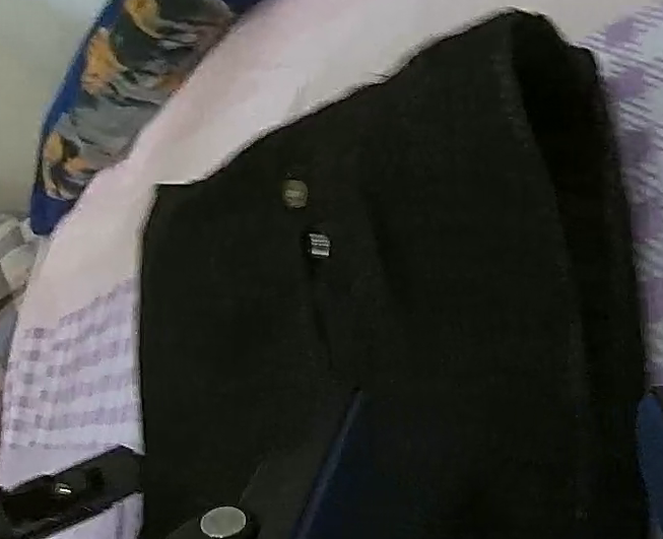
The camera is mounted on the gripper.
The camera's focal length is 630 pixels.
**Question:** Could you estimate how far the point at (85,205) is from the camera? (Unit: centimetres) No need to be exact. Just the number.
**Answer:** 72

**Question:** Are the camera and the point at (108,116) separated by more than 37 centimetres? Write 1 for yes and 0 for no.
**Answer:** 1

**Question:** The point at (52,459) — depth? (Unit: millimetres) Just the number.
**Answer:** 430

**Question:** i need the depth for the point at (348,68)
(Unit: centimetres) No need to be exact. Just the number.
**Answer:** 30

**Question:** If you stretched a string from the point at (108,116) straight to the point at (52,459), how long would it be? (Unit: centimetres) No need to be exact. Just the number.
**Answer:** 36

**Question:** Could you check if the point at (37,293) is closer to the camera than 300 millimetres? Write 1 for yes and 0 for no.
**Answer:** 0

